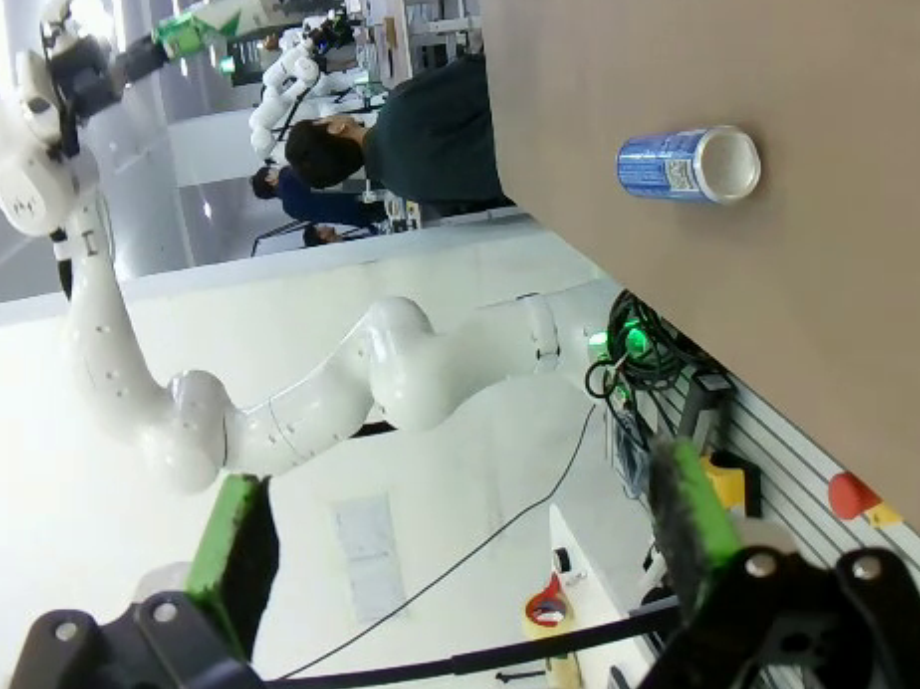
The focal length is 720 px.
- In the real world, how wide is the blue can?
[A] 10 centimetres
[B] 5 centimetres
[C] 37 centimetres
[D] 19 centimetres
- [B] 5 centimetres
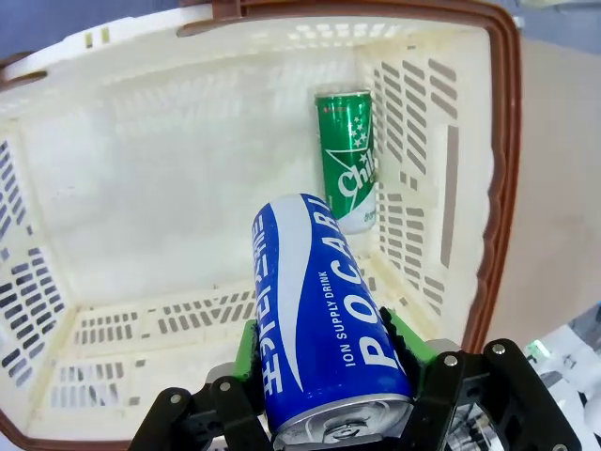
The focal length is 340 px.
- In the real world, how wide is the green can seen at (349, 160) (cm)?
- 5 centimetres
